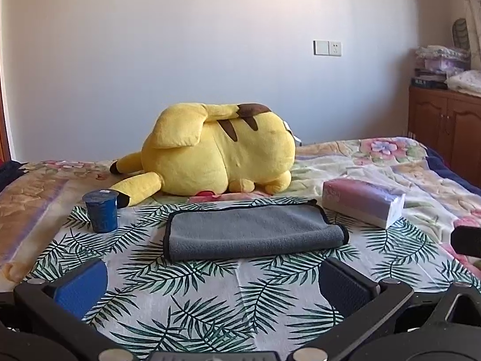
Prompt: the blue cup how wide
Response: Approximately 57 mm.

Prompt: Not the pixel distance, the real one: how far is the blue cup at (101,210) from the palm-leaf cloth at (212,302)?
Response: Approximately 285 mm.

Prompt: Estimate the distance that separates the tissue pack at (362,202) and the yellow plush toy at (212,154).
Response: Approximately 366 mm.

